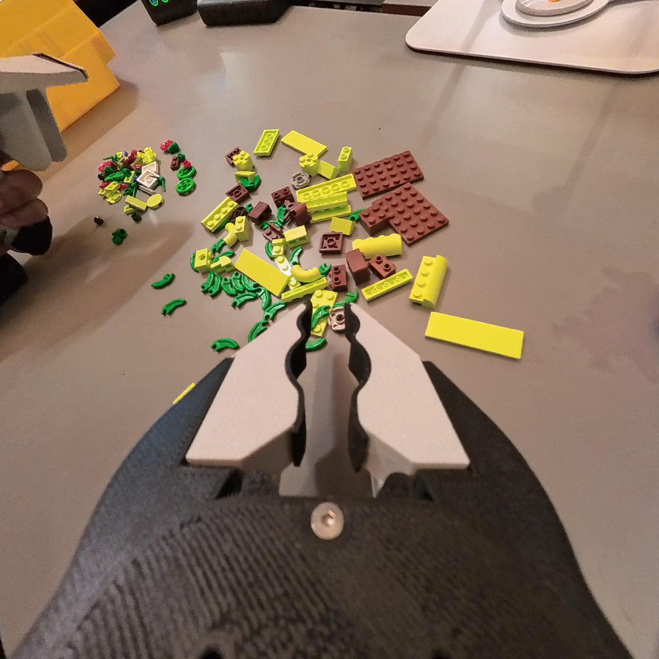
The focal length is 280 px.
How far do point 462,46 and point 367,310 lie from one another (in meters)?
0.28

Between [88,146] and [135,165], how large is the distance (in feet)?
0.39

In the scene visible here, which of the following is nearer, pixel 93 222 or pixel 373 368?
pixel 373 368

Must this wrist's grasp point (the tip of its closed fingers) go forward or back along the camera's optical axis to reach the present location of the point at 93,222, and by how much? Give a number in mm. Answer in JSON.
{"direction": "forward", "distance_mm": 121}

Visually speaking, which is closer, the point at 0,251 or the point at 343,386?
the point at 343,386

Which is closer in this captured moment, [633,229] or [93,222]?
[633,229]

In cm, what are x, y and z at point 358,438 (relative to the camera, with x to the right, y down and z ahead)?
(0.8, 2.9, 7.3)

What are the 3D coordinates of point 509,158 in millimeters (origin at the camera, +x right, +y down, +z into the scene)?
(131, -125, 202)

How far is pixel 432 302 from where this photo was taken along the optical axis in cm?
16.2

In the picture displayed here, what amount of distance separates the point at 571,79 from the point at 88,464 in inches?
17.60

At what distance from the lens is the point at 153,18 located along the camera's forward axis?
1.455 ft

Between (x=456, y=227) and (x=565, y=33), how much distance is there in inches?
8.78

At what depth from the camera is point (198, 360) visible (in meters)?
0.19

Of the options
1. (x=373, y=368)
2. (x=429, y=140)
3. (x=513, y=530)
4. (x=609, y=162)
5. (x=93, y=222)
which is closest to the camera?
(x=513, y=530)

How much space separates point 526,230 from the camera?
17.6 centimetres

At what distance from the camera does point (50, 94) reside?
34.0cm

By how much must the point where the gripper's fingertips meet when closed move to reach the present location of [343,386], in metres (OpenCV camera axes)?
(0.008, 0.047, 0.007)

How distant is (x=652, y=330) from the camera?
13.9 centimetres

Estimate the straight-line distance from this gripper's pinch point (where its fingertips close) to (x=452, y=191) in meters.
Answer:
0.13

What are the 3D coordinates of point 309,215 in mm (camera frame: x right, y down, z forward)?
(-15, -85, 207)

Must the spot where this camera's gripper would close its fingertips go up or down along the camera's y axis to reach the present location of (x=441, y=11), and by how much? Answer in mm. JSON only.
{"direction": "up", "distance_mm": 319}

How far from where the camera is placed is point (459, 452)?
6.5 centimetres

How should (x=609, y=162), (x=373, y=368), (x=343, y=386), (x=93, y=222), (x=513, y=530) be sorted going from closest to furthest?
(x=513, y=530) → (x=373, y=368) → (x=343, y=386) → (x=609, y=162) → (x=93, y=222)

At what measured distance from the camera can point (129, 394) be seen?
0.19 m

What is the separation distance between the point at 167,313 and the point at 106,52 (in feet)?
1.35

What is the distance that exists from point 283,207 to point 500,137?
0.18 meters

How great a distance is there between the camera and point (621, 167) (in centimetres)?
17.9
